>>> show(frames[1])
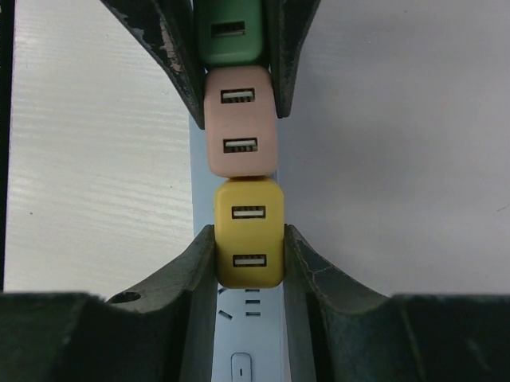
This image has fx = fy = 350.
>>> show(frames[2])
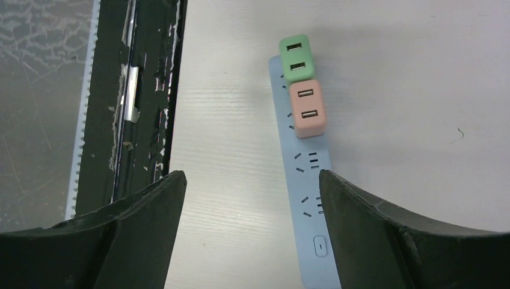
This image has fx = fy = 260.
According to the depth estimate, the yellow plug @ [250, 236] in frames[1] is 13 cm from the camera.
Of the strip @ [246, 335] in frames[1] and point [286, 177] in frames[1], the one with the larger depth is point [286, 177] in frames[1].
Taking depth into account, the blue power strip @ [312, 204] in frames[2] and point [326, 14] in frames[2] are 21 cm apart.
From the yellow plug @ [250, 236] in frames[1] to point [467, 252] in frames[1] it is 15 cm.
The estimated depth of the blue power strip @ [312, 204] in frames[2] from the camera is 24 cm.
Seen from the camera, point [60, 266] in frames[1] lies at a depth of 22 cm.
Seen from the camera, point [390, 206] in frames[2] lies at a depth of 9 cm.
